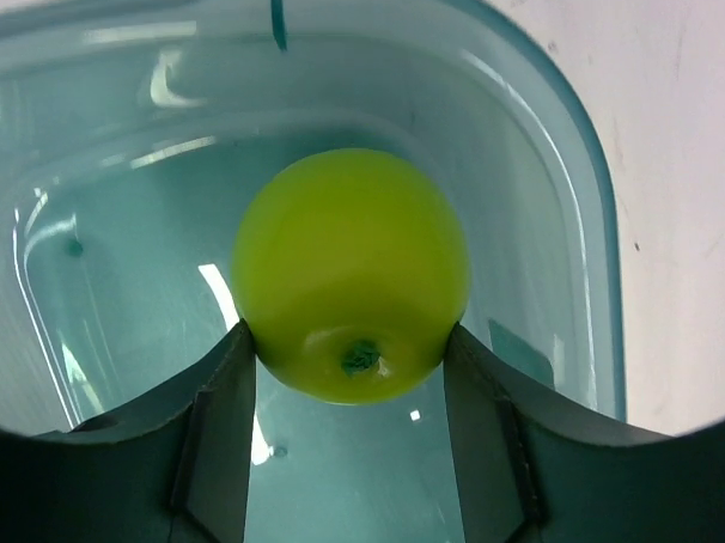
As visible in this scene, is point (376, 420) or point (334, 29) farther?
point (376, 420)

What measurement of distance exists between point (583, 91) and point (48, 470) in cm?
21.1

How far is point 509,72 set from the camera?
0.19 metres

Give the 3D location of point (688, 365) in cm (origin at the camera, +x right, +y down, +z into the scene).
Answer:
(16.1, 4.7, 23.0)

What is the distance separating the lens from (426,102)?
0.19 meters

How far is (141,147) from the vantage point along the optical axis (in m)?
0.18

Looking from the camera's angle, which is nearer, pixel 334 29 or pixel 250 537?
pixel 334 29

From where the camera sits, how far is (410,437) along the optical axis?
23.3 cm

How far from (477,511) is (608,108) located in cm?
16.9

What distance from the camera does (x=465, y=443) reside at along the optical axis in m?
0.11

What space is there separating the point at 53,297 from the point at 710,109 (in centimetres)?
29.3

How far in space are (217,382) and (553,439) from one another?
0.07 m

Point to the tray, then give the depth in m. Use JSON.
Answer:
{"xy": [79, 281], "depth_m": 0.202}

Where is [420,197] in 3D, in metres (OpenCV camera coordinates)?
(0.016, -0.020, 0.130)

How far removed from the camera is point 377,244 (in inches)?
4.75

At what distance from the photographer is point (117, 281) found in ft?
0.67

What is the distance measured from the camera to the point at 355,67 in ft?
0.60

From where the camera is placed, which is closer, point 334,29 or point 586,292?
point 334,29
